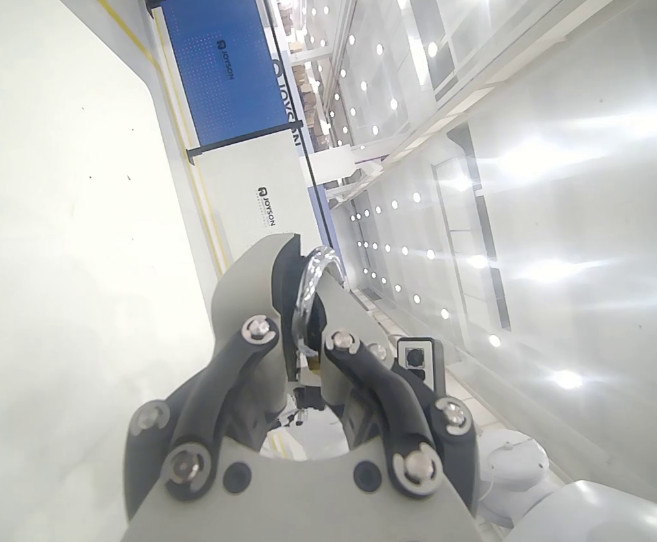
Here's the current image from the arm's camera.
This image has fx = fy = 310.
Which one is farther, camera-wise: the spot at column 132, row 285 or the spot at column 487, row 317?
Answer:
The spot at column 487, row 317.
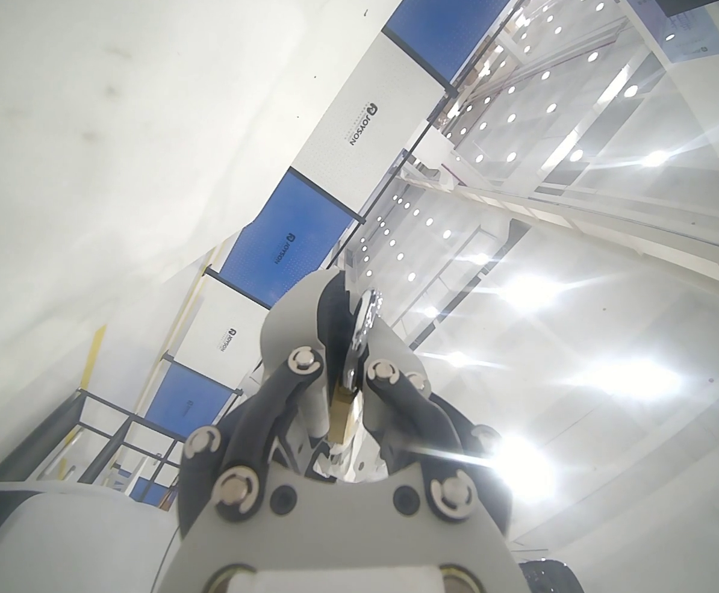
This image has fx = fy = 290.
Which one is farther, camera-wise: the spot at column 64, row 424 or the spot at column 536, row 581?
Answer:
The spot at column 64, row 424.
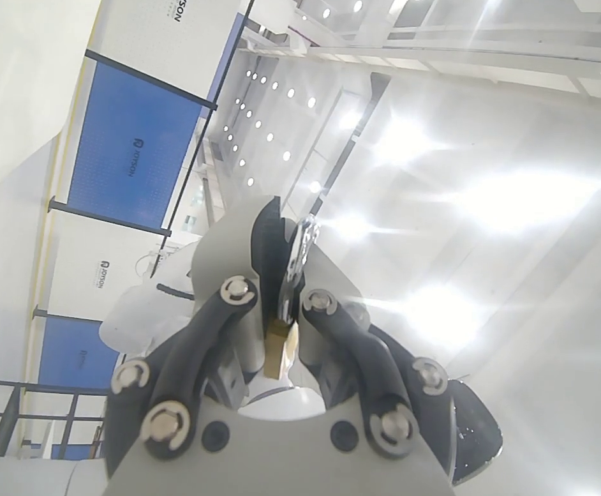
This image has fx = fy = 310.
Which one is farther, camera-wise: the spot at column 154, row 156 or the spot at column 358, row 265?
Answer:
The spot at column 358, row 265.
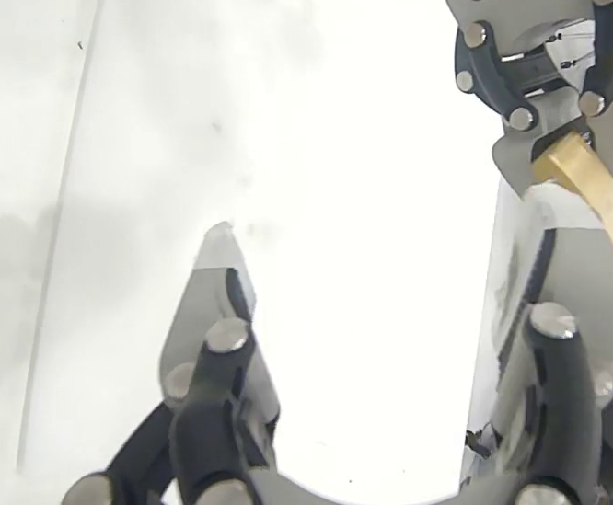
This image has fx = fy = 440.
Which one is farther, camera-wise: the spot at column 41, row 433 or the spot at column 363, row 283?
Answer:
The spot at column 363, row 283.
